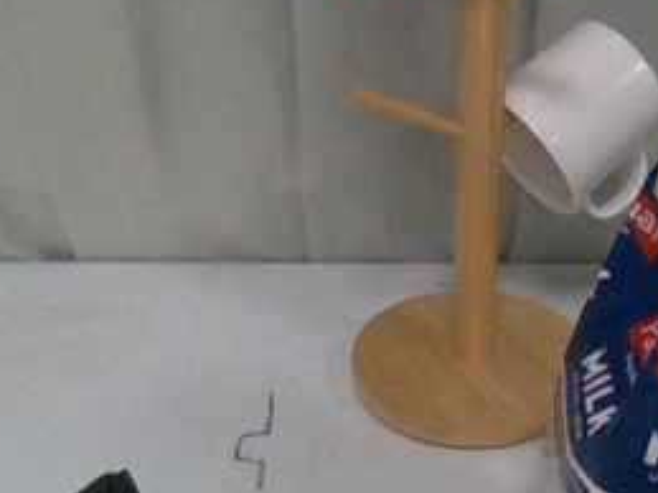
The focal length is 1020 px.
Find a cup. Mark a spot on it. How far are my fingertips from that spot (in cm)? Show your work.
Where the fingertips would meet: at (534, 483), depth ≈ 10.2 cm
Cup: at (588, 100), depth ≈ 46.3 cm
Ahead = object depth - fingertip depth = 46.3 - 10.2 = 36.1 cm
Right of the fingertips ≈ 5.6 cm
Down from the fingertips ≈ -9.9 cm
Total distance = √(ahead² + right² + down²) = √(36.1² + 5.6² + (-9.9)²) = 37.8 cm
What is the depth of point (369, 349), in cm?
53.4
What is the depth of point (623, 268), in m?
0.352
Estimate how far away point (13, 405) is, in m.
0.514
